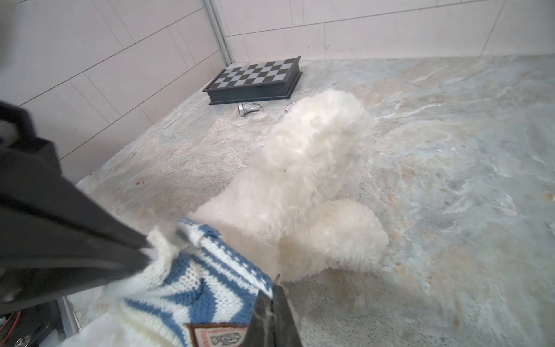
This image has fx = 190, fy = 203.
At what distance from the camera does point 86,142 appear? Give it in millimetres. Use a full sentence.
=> In this image, the depth of point 86,142 is roughly 536 millimetres.
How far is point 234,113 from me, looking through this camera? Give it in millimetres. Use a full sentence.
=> In this image, the depth of point 234,113 is roughly 491 millimetres.
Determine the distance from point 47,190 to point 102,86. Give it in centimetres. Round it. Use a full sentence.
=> The direct distance between point 47,190 and point 102,86 works out to 62 centimetres.
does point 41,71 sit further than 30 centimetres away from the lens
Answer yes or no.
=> yes
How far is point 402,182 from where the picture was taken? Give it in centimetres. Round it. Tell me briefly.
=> Point 402,182 appears at a camera distance of 25 centimetres.
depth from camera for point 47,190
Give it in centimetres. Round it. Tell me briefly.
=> Looking through the camera, point 47,190 is about 9 centimetres away.
